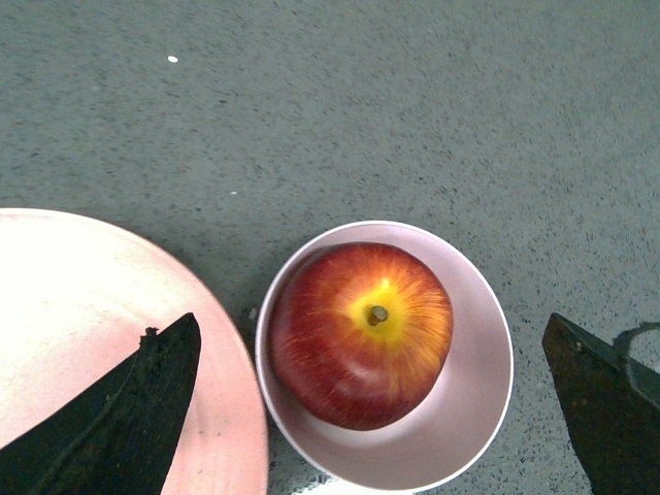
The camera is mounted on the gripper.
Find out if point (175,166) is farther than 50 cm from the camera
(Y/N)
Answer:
N.
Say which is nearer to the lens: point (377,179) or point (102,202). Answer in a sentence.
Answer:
Looking at point (377,179) and point (102,202), the camera sits closer to point (102,202).
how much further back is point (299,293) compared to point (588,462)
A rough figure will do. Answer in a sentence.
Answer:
Behind point (588,462), at a greater camera distance, sits point (299,293), by 8 cm.
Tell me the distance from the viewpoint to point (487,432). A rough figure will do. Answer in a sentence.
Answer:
Point (487,432) sits 18 cm from the camera.
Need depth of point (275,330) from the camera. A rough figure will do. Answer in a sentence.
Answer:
From the viewpoint of this photo, point (275,330) is 17 cm away.
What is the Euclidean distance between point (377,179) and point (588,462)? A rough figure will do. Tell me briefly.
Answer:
Straight-line distance, point (377,179) to point (588,462): 21 cm.
